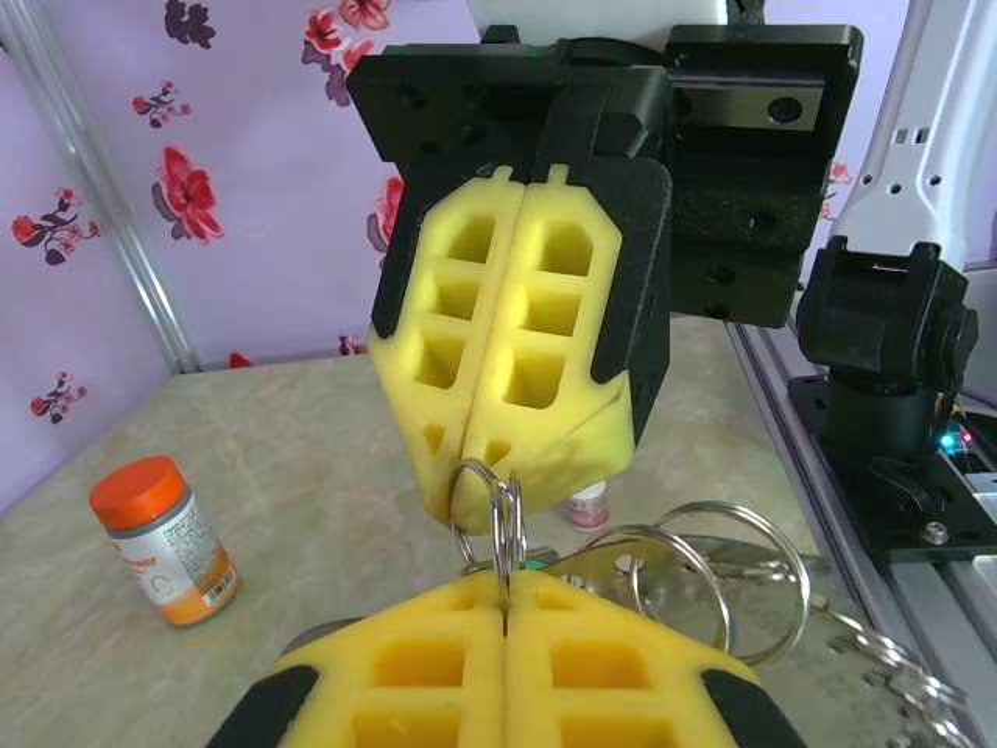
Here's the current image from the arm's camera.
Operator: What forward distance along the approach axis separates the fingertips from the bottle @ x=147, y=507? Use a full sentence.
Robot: Only counting the approach direction, the bottle @ x=147, y=507 is forward of the fingertip plane by 0.210m.
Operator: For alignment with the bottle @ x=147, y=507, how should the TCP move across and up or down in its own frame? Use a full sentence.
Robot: Aligning the claw with the bottle @ x=147, y=507 in the tool frame takes 0.219m to the left and 0.179m down.
